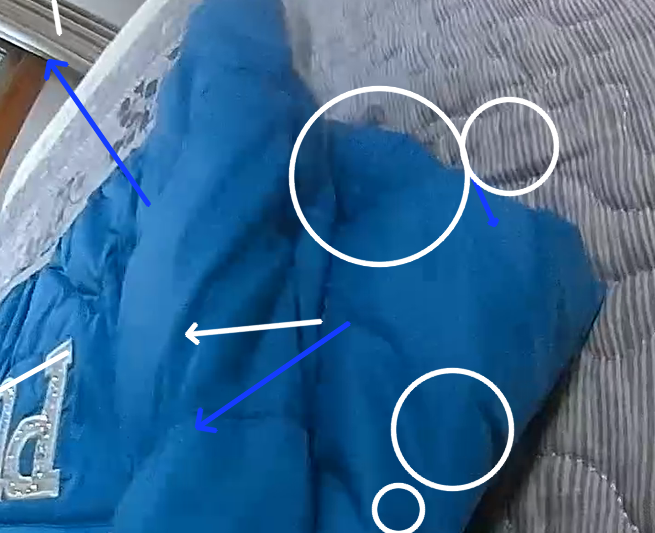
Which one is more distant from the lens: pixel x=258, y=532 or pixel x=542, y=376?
pixel x=542, y=376
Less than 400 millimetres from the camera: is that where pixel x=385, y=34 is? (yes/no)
yes
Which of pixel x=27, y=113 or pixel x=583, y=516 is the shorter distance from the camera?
pixel x=583, y=516
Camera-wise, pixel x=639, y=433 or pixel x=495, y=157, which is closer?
pixel x=639, y=433
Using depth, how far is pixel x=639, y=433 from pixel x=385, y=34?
165 millimetres
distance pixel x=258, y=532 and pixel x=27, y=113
2269 millimetres
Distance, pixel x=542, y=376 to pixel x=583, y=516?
26 millimetres
